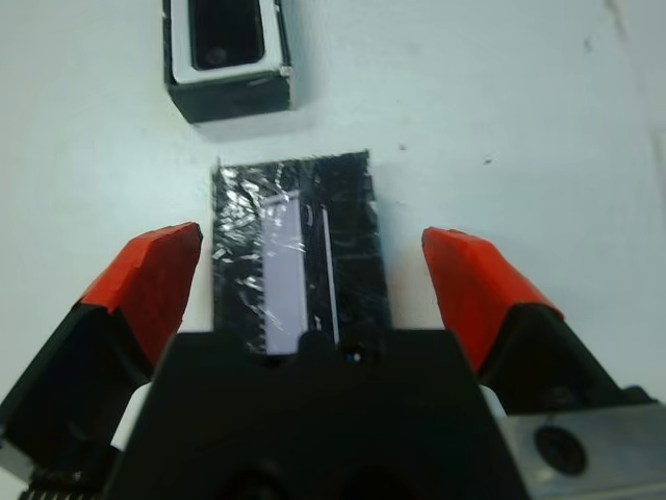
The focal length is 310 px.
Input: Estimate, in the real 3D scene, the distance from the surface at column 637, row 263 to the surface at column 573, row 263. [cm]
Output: 2.6
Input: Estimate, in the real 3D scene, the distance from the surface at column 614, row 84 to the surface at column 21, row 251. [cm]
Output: 27.2
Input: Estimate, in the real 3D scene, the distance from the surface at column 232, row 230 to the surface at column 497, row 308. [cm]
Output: 8.6
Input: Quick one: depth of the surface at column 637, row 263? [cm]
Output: 11.9
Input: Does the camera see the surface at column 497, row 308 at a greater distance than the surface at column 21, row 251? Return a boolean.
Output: False
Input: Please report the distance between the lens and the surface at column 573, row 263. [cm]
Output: 12.1
